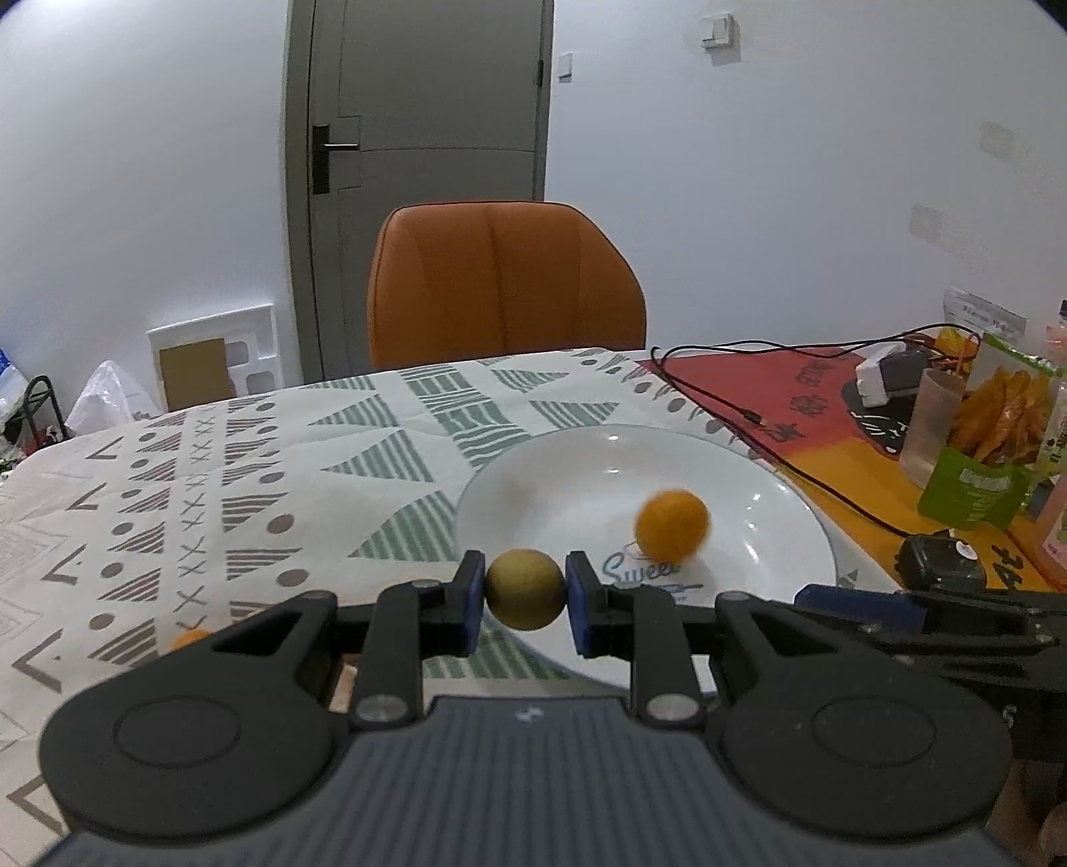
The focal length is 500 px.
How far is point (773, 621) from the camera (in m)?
0.084
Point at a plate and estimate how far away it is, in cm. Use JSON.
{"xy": [786, 508], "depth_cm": 27.5}
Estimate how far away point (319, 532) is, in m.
0.281
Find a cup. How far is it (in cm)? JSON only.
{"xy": [931, 427], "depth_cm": 34.5}
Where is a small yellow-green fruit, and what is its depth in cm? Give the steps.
Pixel: (524, 588)
Opposite edges: (525, 549), (525, 631)
Apparent size = 631 - 549 = 82 px
Physical size ≈ 2.3 cm
Depth = focal length × physical size / apparent size = 500 × 2.3 / 82 = 14.0 cm
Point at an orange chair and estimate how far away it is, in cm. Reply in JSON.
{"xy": [501, 287], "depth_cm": 78.9}
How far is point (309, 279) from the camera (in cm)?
146.0
